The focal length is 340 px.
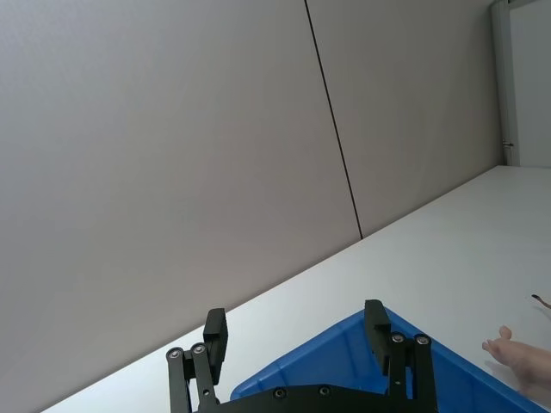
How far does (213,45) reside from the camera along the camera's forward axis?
0.483m

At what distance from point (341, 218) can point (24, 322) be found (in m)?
0.498

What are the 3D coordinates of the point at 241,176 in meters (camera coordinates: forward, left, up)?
(0.531, 0.055, 0.038)

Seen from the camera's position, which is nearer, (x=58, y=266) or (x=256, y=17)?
(x=58, y=266)

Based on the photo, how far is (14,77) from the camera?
1.283 ft

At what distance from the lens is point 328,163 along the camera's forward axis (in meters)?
0.596

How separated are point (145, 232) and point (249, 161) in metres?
0.187

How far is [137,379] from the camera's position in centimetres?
44.8

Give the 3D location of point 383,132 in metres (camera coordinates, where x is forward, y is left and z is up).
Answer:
(0.636, -0.200, 0.128)

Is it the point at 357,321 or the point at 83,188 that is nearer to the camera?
the point at 357,321

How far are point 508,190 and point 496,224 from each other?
13.8 cm

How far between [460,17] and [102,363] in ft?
2.855

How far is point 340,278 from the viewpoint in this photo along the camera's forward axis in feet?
1.797

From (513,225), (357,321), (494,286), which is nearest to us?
(357,321)

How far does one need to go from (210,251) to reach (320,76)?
1.110 feet

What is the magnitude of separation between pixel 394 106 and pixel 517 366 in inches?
18.62

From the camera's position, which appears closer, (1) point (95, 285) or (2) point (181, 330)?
(1) point (95, 285)

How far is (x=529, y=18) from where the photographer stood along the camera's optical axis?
63.2 cm

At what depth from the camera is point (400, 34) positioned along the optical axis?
614 mm

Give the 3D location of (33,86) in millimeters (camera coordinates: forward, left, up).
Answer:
(400, 290, 137)

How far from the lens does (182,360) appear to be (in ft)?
0.477

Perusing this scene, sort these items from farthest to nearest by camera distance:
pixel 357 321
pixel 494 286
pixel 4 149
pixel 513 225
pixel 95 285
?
pixel 513 225, pixel 95 285, pixel 494 286, pixel 4 149, pixel 357 321

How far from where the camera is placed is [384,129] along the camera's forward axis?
63.4 cm
